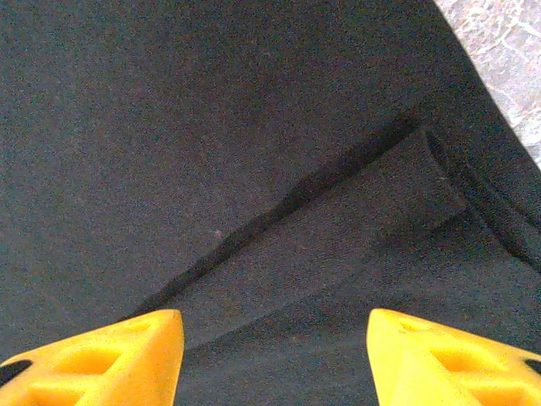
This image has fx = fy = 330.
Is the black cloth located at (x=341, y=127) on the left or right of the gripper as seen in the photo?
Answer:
right
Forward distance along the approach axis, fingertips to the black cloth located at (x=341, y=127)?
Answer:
~42 mm
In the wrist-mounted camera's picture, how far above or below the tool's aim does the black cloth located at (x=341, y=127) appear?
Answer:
up by 46 mm
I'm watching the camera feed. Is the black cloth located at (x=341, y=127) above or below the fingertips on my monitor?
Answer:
above
